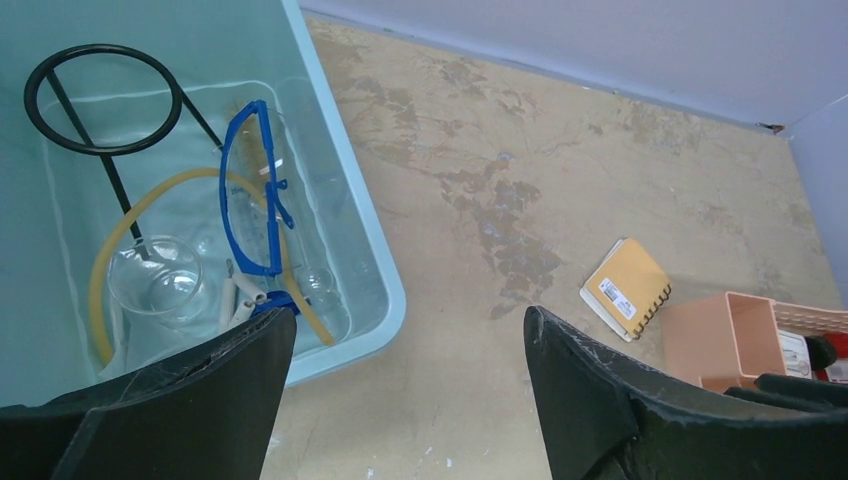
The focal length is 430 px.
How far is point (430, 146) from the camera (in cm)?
48.8
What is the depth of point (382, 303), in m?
0.27
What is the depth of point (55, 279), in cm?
28.2
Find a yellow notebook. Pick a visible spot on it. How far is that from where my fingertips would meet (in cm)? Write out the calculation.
Where the fingertips would meet: at (407, 316), depth ≈ 14.8 cm
Yellow notebook: at (625, 290), depth ≈ 49.2 cm
Forward = object depth - fingertip depth = 49.2 - 14.8 = 34.4 cm
Right of the fingertips ≈ 23.2 cm
Down from the fingertips ≈ 2.8 cm
Total distance = √(forward² + right² + down²) = √(34.4² + 23.2² + 2.8²) = 41.6 cm
